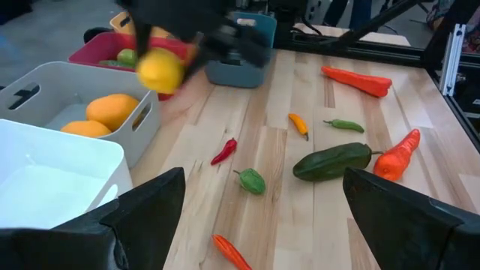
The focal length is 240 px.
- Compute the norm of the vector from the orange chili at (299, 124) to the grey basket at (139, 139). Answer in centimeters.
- Close to 25.6 cm.
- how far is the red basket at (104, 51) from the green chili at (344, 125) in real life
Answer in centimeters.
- Roughly 49.5 cm in a straight line.
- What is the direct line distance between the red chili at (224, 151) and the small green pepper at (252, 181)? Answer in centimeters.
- Approximately 7.3 cm.
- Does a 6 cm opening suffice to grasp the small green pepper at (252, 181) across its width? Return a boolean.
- true
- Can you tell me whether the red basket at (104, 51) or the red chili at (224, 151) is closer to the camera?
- I'd say the red chili.
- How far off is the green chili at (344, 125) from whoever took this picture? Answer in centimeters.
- It's roughly 42.3 cm from the lens.
